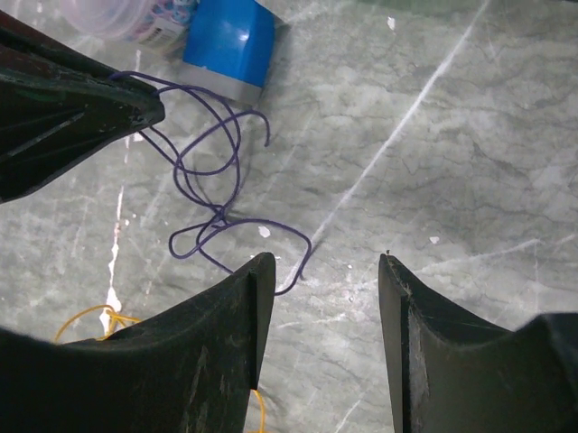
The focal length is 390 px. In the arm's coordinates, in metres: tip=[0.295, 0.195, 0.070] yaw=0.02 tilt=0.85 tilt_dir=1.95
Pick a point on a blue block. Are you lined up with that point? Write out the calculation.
Blue block: pixel (231, 36)
Where the gripper would land if it went straight down: (375, 240)
Offset right in the picture ≈ -0.069 m
Offset up in the picture ≈ 0.105 m
Picture right, in the arm's axes = (cos(yaw), sin(yaw)) = (cos(0.02), sin(0.02)) = (1.000, 0.020)
Picture up, in the arm's axes = (-sin(yaw), cos(yaw)) = (-0.020, 1.000)
Move = offset right · picture right + offset up · picture up = -0.069 · (1.000, 0.020) + 0.105 · (-0.020, 1.000) = (-0.071, 0.104) m
Target = tip + move = (0.295, 0.195) + (-0.071, 0.104) = (0.224, 0.299) m
Distance to move = √((-0.071)² + 0.104²) = 0.126 m
Lined up (within 0.02 m)? 0.126 ≥ 0.02, so no
